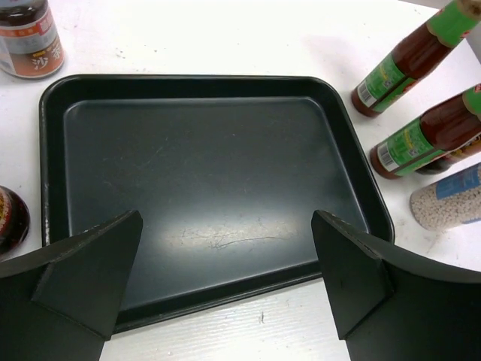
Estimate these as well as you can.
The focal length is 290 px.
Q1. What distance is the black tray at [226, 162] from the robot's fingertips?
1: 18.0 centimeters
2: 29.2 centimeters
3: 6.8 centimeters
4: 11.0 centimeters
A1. 1

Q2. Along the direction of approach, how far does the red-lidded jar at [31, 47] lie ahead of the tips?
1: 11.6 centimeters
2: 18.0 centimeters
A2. 2

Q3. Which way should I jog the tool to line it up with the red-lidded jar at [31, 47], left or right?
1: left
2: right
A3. 1

